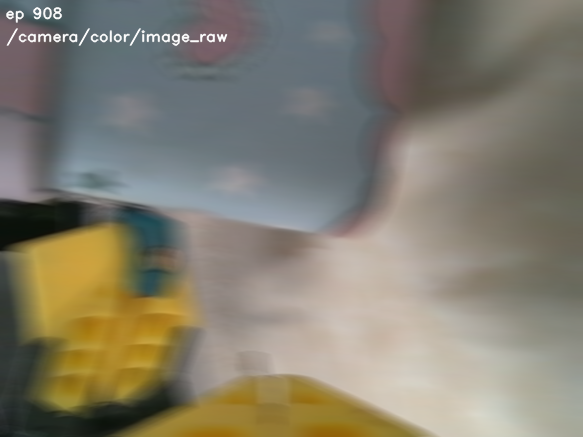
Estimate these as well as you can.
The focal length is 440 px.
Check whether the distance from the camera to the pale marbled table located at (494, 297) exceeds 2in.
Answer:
Yes.
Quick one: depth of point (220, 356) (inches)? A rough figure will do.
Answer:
Roughly 19in.
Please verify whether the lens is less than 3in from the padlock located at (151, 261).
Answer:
No.
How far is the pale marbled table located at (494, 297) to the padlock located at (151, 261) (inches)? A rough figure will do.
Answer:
Roughly 4in.
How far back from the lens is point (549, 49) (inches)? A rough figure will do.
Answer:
Roughly 3in.
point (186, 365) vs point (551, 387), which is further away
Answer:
Point (186, 365).
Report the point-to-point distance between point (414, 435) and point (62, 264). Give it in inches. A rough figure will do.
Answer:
Roughly 4in.
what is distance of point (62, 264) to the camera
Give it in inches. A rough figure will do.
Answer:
Roughly 5in.
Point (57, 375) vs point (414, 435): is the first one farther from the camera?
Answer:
Yes.
